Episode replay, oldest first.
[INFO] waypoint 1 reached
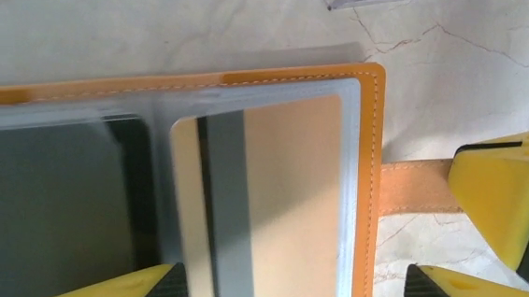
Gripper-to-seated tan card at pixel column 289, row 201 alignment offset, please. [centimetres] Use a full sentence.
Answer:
In the plane at right angles to the fingers, the tool must move to align with the seated tan card at pixel column 289, row 201 by 0.2 cm to the left and 1.0 cm up.
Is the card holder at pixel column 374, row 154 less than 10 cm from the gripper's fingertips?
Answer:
Yes
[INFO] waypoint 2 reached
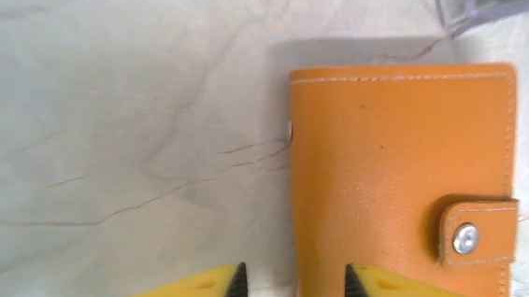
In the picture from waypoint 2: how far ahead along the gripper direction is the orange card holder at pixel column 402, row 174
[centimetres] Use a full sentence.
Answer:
The orange card holder at pixel column 402, row 174 lies ahead of the gripper tips, along the gripper axis, by 2.2 cm.
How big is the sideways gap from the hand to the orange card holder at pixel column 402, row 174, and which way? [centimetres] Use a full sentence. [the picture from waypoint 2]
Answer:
With respect to the gripper tips, the lateral displacement of the orange card holder at pixel column 402, row 174 is 3.0 cm to the right.
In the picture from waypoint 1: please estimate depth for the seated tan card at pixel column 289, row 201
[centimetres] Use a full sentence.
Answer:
The camera is separated from the seated tan card at pixel column 289, row 201 by 10.9 cm.
